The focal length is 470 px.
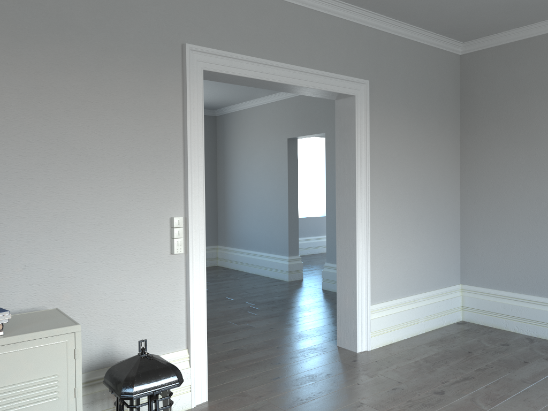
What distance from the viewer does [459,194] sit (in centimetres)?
477

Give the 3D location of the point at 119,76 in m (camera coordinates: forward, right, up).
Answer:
(2.63, -0.85, 0.70)

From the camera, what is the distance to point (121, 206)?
2.64 m

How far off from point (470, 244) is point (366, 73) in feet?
6.78

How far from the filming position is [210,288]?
21.2 ft

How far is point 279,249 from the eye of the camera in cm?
708

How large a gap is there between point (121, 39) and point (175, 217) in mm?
1041

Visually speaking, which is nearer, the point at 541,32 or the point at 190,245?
the point at 190,245

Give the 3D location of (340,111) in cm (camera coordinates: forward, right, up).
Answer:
(392, 55, 76)

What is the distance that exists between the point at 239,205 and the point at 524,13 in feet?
16.6

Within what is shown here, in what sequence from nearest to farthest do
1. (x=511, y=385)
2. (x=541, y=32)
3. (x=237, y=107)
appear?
1. (x=511, y=385)
2. (x=541, y=32)
3. (x=237, y=107)

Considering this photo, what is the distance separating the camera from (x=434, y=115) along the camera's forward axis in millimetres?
4478

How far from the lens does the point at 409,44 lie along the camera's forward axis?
166 inches

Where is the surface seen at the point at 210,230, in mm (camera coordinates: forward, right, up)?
(8362, -1127, -502)

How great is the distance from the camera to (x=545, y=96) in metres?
4.12

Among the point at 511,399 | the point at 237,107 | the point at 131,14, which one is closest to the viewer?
the point at 131,14

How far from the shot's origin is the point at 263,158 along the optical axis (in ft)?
24.1

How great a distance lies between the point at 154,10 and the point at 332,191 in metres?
3.86

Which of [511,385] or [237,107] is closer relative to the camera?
[511,385]

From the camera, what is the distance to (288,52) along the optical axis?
3.37 metres

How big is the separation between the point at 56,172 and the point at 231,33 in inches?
55.8

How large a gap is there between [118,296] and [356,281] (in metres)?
1.94

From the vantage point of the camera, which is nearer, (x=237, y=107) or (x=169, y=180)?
(x=169, y=180)
